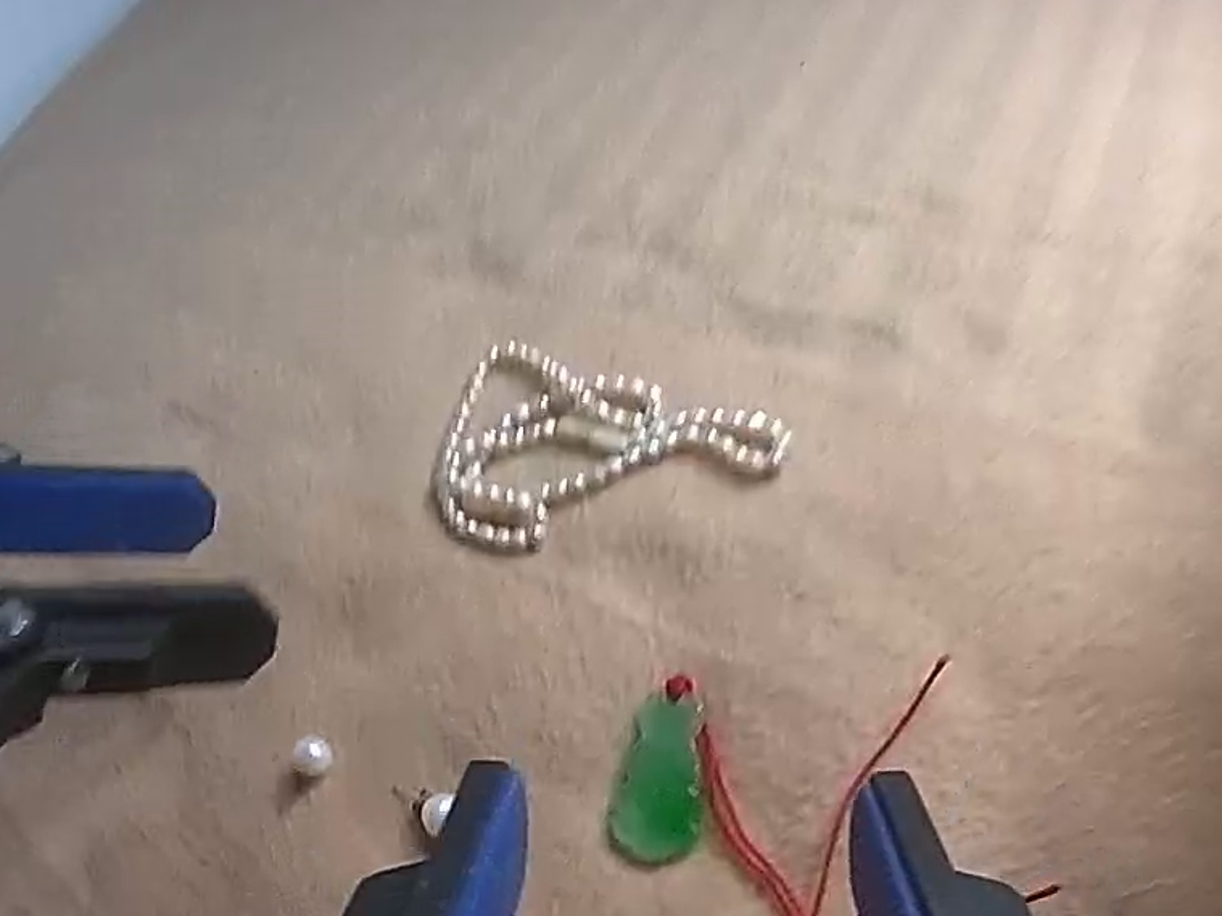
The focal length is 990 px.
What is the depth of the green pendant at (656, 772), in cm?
18.5
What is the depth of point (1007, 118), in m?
0.237
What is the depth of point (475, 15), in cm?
33.4
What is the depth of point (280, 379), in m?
0.261
